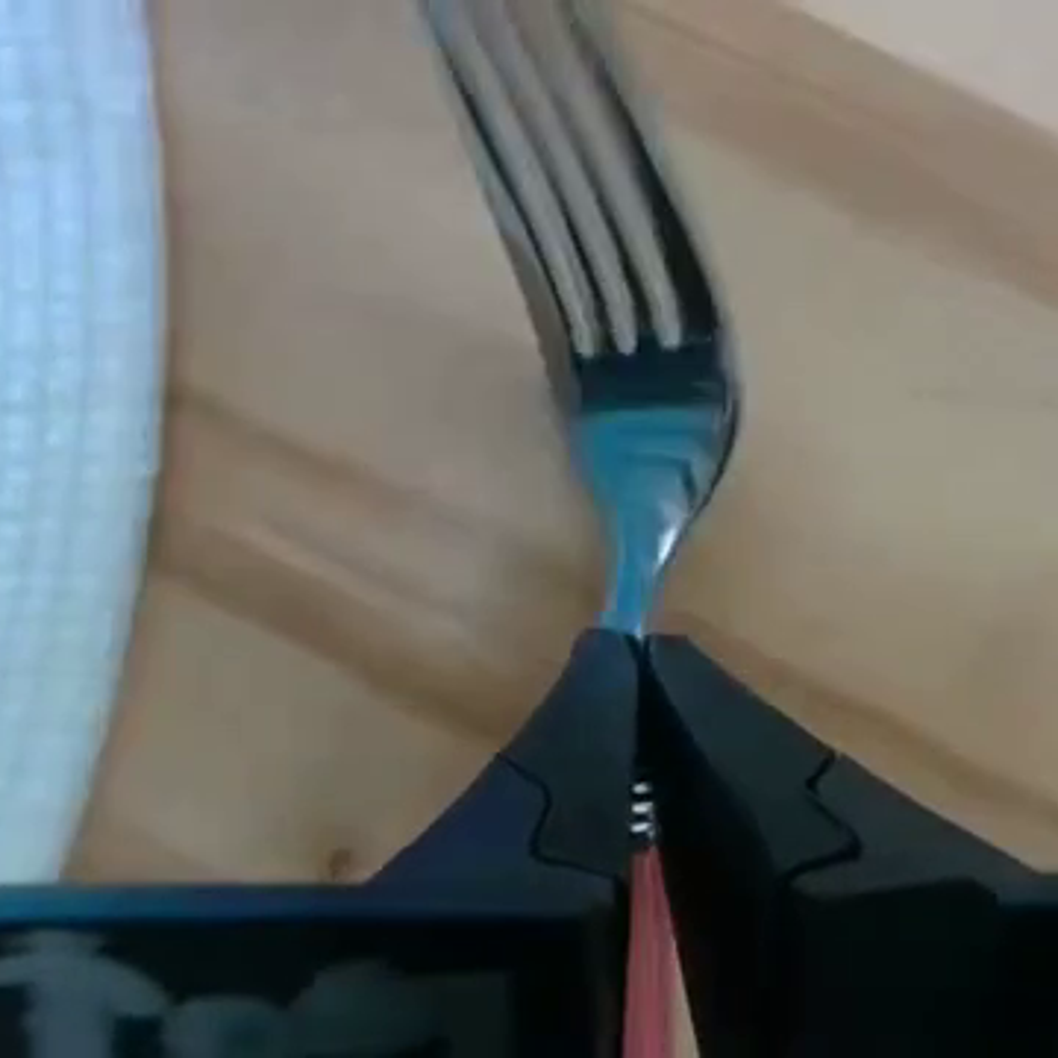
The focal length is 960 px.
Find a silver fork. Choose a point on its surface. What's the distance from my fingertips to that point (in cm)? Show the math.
Where the fingertips would meet: at (658, 683), depth ~ 10.9 cm
Silver fork: at (615, 354), depth ~ 11.4 cm
Forward = object depth - fingertip depth = 11.4 - 10.9 = 0.5 cm
Right of the fingertips ~ -0.5 cm
Down from the fingertips ~ -3.8 cm
Distance = sqrt(forward**2 + right**2 + down**2) = sqrt(0.5**2 + (-0.5)**2 + (-3.8)**2) = 3.9 cm
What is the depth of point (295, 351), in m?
0.119
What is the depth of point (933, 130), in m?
0.113
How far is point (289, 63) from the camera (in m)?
0.118
